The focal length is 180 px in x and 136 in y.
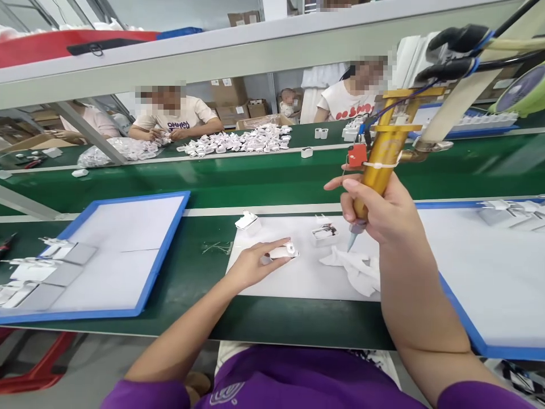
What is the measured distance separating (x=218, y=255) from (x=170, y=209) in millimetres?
259

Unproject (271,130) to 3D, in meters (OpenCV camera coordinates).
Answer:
(-0.004, -0.513, 0.960)

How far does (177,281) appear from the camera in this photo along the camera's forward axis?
0.415m

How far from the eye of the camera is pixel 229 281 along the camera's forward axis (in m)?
0.302

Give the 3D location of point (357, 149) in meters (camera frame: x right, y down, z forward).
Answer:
(0.085, -0.073, 0.187)

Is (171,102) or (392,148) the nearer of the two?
(392,148)

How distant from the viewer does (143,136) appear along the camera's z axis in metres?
1.004

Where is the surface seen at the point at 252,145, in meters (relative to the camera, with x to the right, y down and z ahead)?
(-0.093, -0.364, 0.855)

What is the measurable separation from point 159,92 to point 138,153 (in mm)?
401

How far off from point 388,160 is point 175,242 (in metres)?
0.533

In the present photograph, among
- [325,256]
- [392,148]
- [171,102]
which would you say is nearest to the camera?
[392,148]

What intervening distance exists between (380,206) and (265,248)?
0.217 m

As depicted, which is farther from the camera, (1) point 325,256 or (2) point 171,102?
(2) point 171,102

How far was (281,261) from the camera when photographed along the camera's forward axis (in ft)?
1.098

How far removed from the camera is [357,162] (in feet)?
0.640

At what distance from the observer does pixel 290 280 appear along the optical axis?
1.205 feet

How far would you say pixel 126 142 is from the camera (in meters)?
0.997

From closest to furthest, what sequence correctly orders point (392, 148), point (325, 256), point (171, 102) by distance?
point (392, 148) < point (325, 256) < point (171, 102)

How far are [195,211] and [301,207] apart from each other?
0.324 metres

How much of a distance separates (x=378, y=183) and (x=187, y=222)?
1.681 feet

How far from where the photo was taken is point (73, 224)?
0.571 meters

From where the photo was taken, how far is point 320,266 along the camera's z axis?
0.388m
